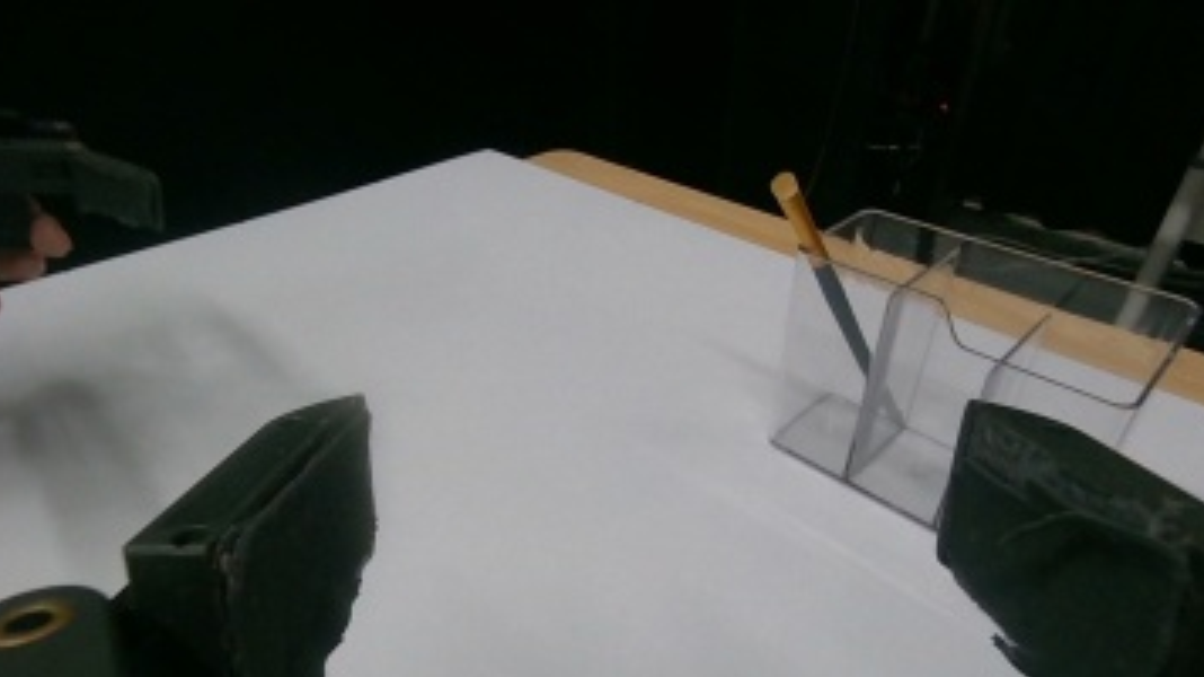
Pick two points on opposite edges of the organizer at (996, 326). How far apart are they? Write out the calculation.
Physical size ≈ 12.5 cm
Edge pixels: (785, 334), (1123, 431)
Size in the image = √((1123 - 785)² + (431 - 334)²) = 352 px
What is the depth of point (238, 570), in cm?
6.5
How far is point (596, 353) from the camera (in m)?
0.42
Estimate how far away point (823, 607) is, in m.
0.28
